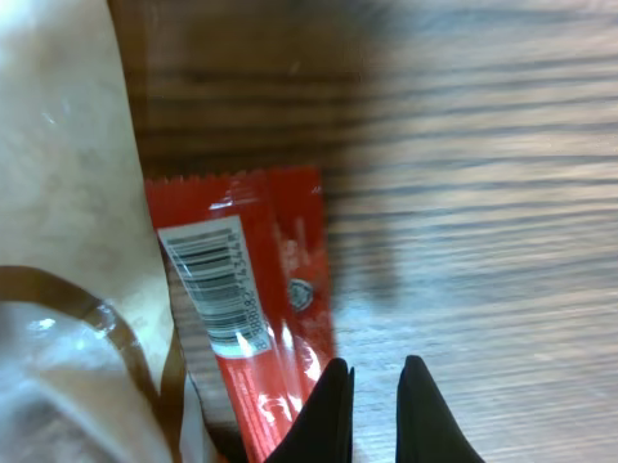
**Any idea how wide the barcode at (x=205, y=245) is?**
0.014 m

**the depth at the barcode at (x=205, y=245)?**
0.084 m

